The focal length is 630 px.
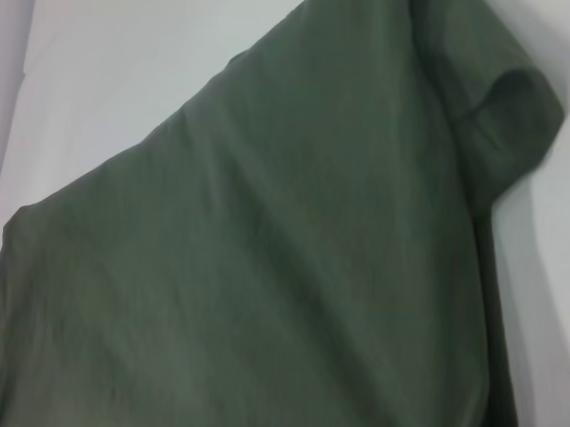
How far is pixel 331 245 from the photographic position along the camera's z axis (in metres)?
0.25

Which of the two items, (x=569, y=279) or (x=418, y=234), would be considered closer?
(x=569, y=279)

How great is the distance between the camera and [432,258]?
0.22 m

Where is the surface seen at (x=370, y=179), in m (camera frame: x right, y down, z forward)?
(0.034, -0.013, 0.247)

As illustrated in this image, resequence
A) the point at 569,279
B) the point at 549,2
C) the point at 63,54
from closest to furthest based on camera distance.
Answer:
the point at 569,279 < the point at 549,2 < the point at 63,54

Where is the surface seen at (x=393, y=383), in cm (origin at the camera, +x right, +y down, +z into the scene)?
(3.7, 5.8, 21.5)

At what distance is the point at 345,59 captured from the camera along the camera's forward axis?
0.28 meters

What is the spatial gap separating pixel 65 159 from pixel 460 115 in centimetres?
54.9

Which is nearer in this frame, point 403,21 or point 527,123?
point 527,123

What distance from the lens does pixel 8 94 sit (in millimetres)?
995

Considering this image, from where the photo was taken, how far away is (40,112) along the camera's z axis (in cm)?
83.0

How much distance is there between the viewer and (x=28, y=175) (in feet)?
2.65

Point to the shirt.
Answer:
(272, 283)

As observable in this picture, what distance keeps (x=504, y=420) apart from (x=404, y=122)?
0.363ft

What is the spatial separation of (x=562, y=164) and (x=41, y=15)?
36.95 inches

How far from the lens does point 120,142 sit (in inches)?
22.16

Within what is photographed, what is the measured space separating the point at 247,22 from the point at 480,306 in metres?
0.27

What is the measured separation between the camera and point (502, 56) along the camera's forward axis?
0.722 feet
